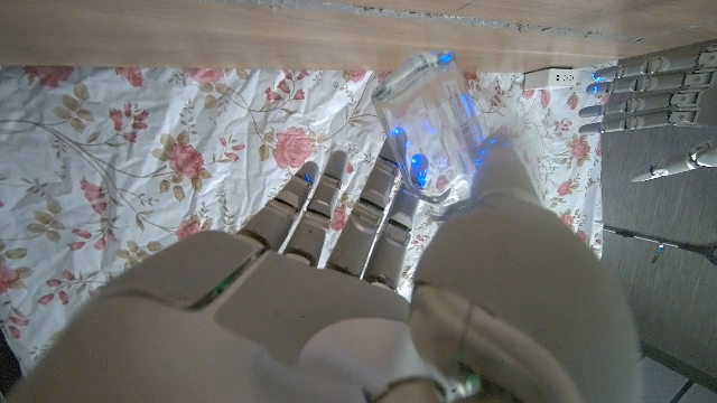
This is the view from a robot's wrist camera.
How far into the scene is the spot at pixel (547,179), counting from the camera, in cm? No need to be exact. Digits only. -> 86
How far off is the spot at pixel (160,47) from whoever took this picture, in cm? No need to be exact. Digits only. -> 33
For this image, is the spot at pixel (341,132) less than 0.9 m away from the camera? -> Yep.
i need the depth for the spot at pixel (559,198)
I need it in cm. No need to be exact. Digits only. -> 88
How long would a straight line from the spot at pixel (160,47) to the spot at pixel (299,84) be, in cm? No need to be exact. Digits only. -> 22
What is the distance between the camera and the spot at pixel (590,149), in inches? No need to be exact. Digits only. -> 34
